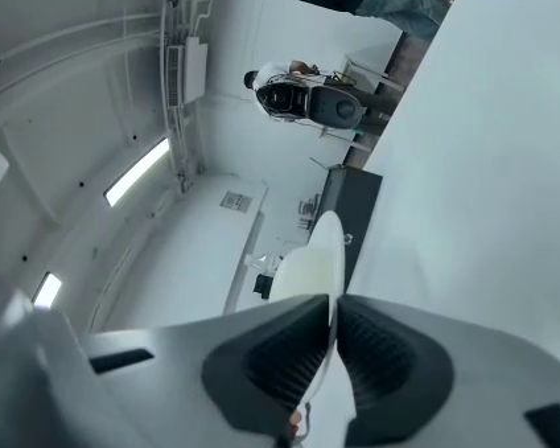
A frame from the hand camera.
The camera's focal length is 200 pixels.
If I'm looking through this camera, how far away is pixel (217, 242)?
332.3 cm.
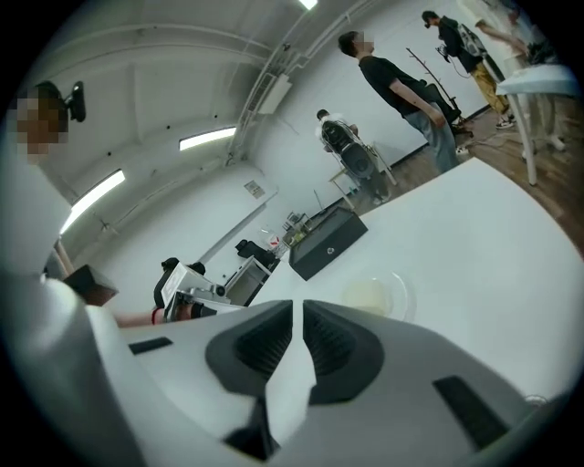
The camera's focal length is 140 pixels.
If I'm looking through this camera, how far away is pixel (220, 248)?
268.0 cm.
